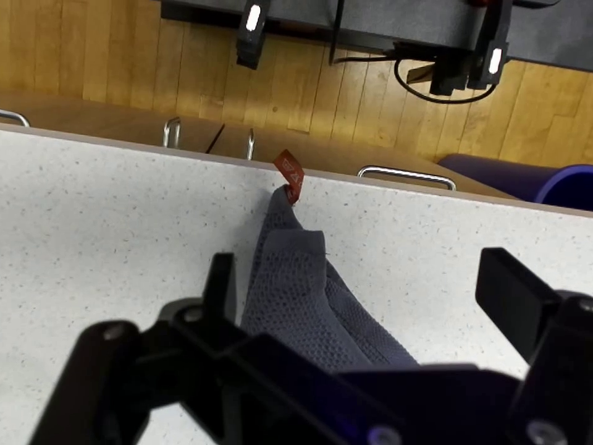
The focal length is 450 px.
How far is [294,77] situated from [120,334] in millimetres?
1111

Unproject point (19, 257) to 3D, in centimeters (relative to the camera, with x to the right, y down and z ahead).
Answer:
(-21.4, 2.7, 33.8)

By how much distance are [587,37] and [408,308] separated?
0.943 ft

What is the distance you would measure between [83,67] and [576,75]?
1.258 metres

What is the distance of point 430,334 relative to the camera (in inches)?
15.45

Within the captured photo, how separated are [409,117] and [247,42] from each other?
36.68 inches

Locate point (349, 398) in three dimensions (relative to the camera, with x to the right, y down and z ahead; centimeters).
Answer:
(0.9, 3.0, 7.9)

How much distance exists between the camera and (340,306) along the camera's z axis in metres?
0.359

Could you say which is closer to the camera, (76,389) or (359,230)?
(76,389)

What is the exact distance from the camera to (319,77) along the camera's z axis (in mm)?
1149

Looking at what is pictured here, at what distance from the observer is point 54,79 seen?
107.9 centimetres

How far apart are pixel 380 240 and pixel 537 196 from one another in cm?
49.6

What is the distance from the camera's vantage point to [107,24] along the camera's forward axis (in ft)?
3.455

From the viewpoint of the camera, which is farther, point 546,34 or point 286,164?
point 546,34

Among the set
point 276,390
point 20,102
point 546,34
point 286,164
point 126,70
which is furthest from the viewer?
point 126,70

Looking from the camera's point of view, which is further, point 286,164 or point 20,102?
point 20,102

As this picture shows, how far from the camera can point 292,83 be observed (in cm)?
114.6

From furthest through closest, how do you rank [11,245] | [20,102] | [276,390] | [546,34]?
[20,102]
[546,34]
[11,245]
[276,390]

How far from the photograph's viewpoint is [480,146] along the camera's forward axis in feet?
4.090

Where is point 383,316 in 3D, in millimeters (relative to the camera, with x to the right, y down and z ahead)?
(73, 78, 383)

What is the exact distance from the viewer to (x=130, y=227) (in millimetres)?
340

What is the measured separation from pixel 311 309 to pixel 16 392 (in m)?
0.266

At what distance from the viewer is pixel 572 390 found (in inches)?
3.18
